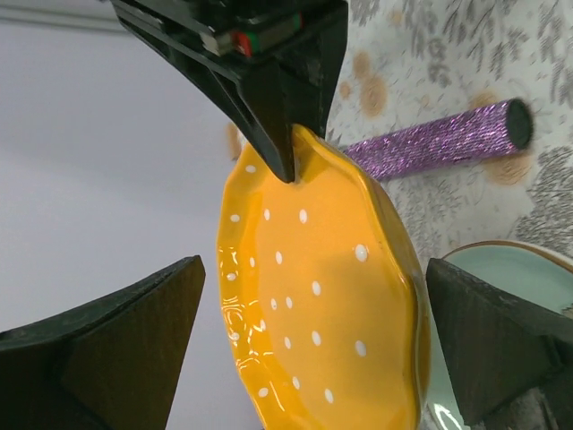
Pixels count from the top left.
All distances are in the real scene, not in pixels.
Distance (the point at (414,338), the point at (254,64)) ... 128 millimetres
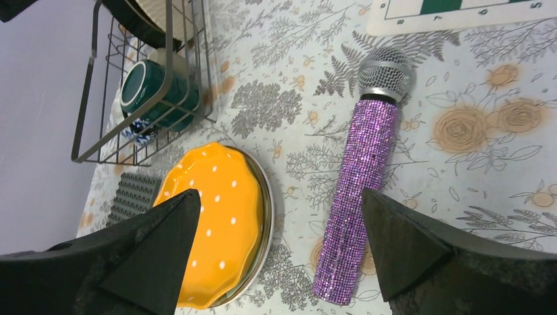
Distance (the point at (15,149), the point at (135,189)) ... 345 millimetres
